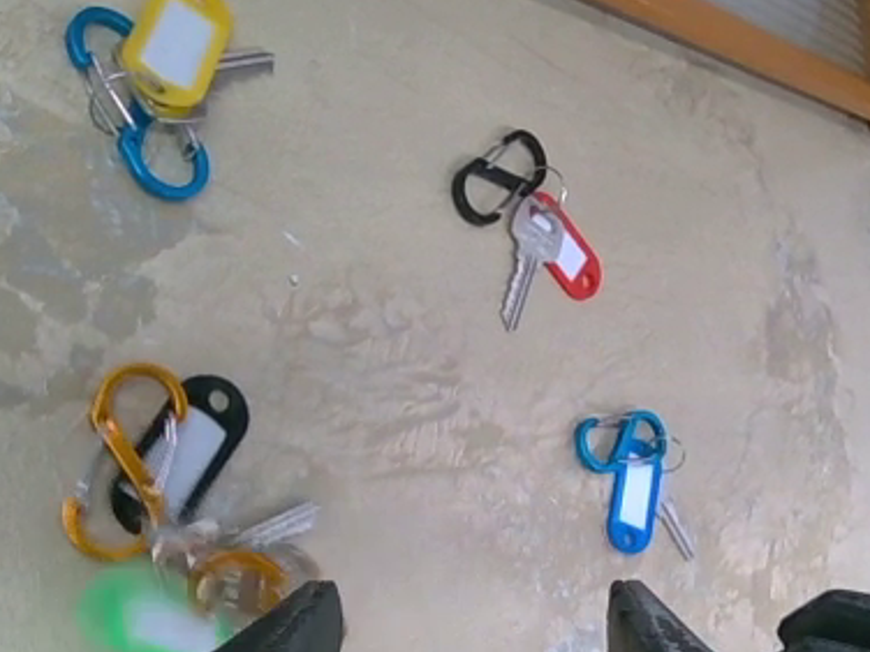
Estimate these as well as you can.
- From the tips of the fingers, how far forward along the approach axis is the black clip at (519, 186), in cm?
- 22 cm from the fingertips.
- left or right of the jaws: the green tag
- The answer is left.
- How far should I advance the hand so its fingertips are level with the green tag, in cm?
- About 4 cm.
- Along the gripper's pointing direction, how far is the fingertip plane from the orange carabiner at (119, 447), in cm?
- Around 7 cm to go.
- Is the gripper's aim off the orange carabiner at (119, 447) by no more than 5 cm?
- no
